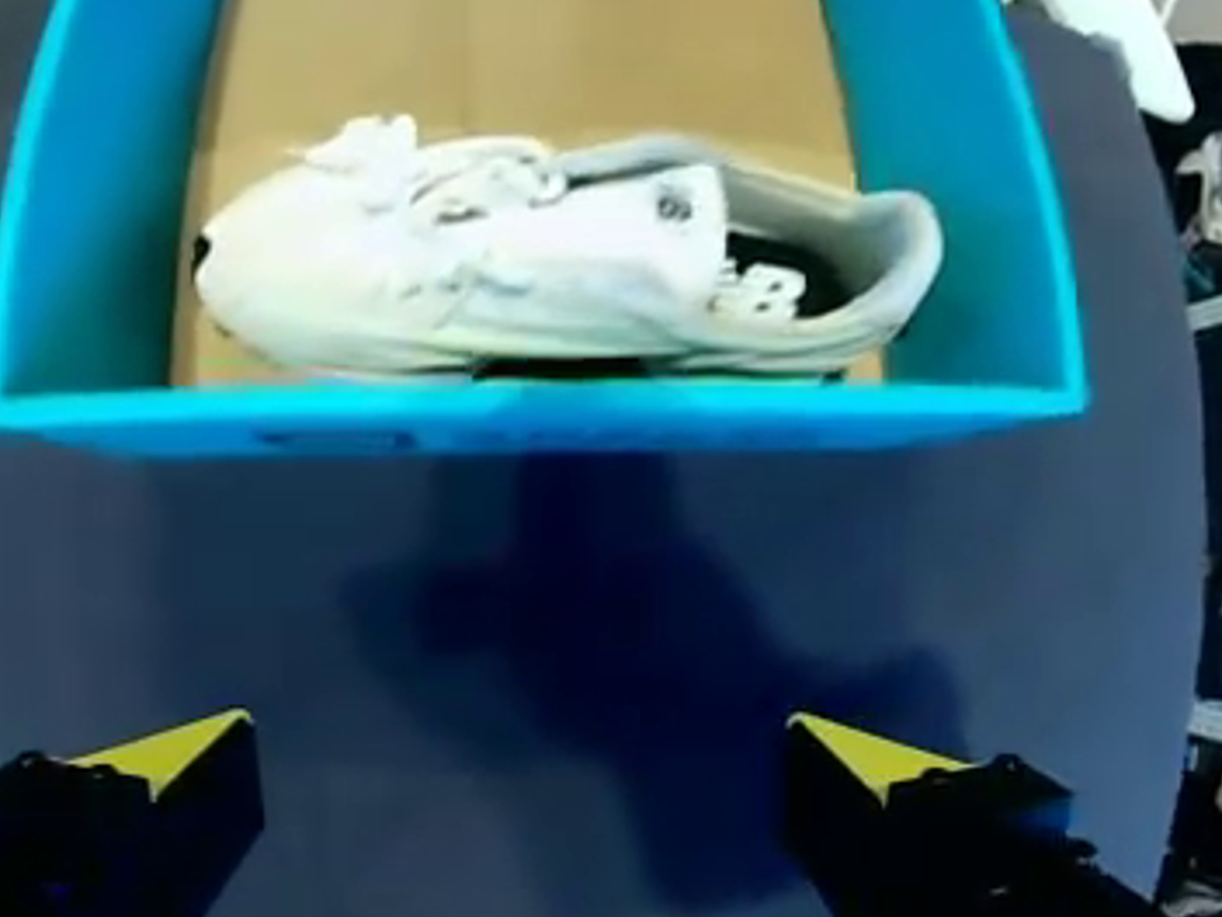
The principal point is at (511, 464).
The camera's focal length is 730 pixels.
Using a camera-centered coordinate system with x right, y down, z forward, where is the white sneaker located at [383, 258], in millimeters?
Answer: -48, -71, 247
